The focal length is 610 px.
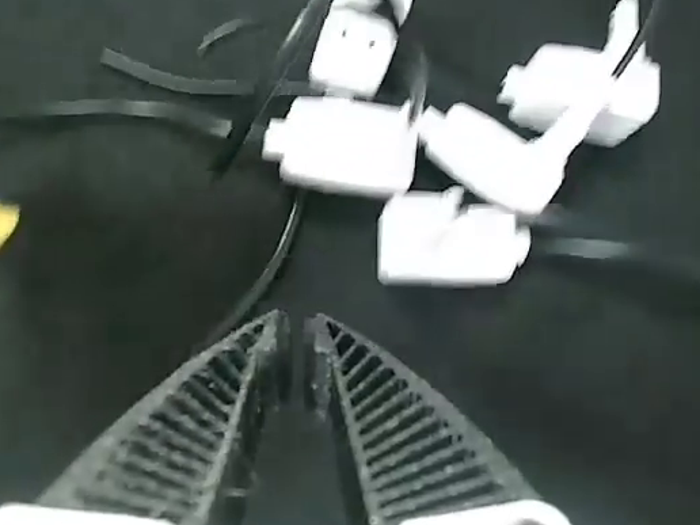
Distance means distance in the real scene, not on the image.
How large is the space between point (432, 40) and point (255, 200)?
104 millimetres

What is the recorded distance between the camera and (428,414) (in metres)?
0.103

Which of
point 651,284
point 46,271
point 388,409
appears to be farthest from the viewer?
point 651,284

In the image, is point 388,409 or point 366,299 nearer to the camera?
point 388,409

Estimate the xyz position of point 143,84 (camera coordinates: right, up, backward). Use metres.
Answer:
(-0.085, 0.073, -0.251)

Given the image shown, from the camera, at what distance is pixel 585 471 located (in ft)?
0.784

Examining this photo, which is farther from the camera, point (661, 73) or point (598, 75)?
point (661, 73)

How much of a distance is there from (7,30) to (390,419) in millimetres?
243

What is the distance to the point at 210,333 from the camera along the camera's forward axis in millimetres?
236

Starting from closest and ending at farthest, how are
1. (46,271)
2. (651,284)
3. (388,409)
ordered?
(388,409) < (46,271) < (651,284)

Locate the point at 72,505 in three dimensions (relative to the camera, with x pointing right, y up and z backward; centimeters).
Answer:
(-3.6, -3.2, -8.1)

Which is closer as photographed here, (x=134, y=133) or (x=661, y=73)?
(x=134, y=133)

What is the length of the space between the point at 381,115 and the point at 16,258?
151 mm

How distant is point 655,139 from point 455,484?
231 mm

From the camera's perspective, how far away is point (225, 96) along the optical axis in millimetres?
254

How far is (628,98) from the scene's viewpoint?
0.792 ft

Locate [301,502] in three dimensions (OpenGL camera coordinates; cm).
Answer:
(-1.8, -8.8, -22.8)

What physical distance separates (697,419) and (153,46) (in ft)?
0.872

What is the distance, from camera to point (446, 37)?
268 millimetres

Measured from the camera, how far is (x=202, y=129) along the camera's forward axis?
25.0 centimetres

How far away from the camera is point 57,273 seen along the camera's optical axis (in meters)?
0.235

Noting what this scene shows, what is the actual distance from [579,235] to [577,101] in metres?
0.054

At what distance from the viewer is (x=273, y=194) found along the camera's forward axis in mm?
248
